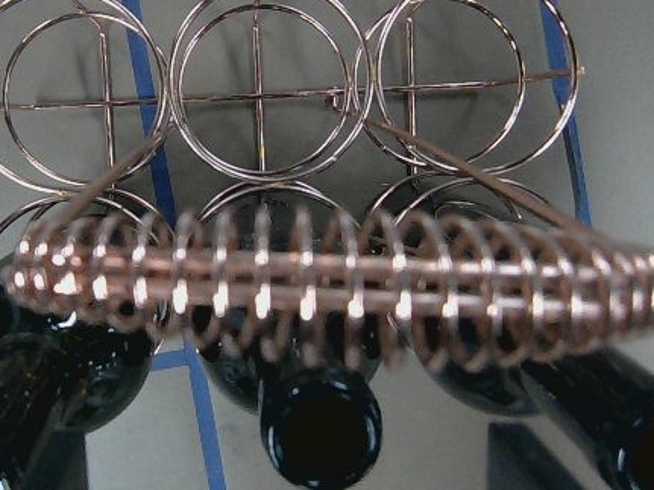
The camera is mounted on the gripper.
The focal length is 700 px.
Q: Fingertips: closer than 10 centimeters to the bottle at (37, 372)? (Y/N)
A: Y
